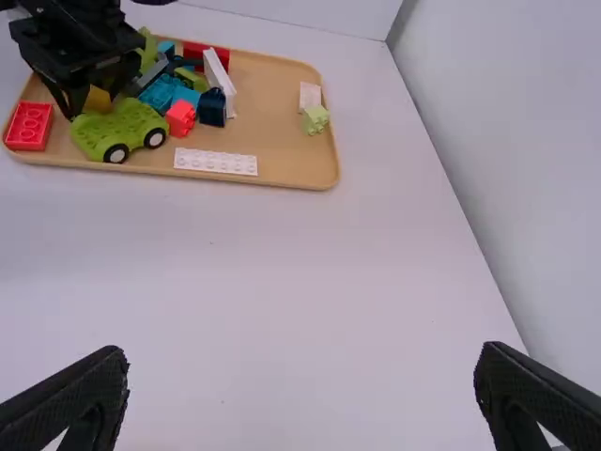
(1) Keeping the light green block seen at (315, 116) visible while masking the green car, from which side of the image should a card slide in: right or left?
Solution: left
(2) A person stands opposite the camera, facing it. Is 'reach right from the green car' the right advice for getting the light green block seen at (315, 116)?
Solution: no
